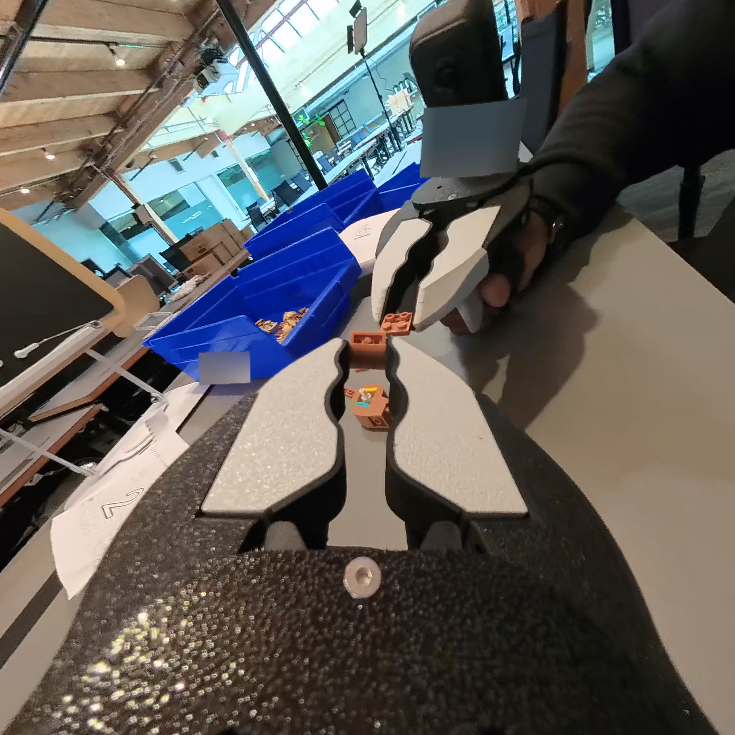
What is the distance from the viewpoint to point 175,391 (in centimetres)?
56.6

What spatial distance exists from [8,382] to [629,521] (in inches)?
25.26

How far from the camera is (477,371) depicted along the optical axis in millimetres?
248

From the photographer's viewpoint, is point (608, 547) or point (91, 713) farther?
point (608, 547)

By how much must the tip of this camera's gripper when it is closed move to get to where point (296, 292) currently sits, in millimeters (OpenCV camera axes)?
(-127, -124, 410)

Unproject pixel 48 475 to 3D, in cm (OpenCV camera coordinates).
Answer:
(-129.7, 43.9, 125.2)

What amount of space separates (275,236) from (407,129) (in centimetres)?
546.6

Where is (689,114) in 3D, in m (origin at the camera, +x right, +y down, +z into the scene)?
(0.275, -0.216, 0.263)

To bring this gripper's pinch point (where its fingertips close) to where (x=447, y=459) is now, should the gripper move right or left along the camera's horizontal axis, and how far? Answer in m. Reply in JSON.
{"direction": "right", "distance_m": 0.020}

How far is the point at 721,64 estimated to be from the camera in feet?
0.771

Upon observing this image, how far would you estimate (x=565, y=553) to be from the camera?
0.056 meters

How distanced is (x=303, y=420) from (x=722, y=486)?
0.181 m

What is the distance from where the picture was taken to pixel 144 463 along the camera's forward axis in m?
0.405

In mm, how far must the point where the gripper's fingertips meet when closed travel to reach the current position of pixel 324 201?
812

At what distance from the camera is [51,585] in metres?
0.319

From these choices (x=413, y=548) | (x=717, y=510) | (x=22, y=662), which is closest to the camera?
(x=717, y=510)

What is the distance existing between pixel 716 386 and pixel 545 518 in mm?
178

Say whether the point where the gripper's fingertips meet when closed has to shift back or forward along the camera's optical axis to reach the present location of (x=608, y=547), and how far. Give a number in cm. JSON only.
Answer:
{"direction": "back", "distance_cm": 8.6}

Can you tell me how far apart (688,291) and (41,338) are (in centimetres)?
71.1

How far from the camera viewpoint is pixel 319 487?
2.66 inches

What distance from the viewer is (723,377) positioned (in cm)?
16.2

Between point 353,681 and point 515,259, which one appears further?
point 515,259

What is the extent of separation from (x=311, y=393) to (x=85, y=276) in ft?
2.000

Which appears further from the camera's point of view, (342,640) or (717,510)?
(717,510)

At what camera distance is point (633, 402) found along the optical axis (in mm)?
175

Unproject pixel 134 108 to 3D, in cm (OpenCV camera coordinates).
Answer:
(-373.8, -415.5, 494.0)

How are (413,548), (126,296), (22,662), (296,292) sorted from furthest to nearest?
(126,296)
(296,292)
(22,662)
(413,548)
